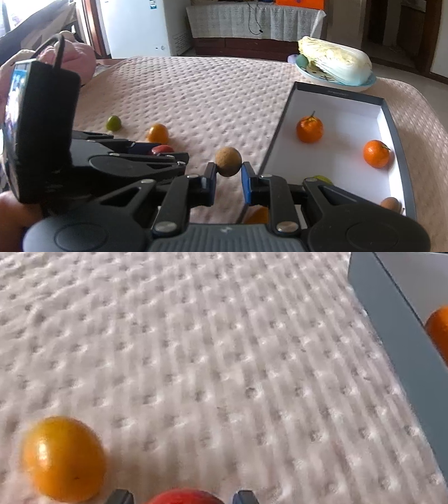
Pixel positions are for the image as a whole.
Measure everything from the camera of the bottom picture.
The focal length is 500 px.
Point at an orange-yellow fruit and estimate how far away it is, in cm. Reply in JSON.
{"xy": [63, 460], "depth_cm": 18.5}
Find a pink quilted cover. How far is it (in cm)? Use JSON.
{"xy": [118, 315], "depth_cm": 30.3}
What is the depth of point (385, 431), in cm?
23.1
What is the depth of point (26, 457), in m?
0.191
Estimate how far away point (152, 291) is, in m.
0.326
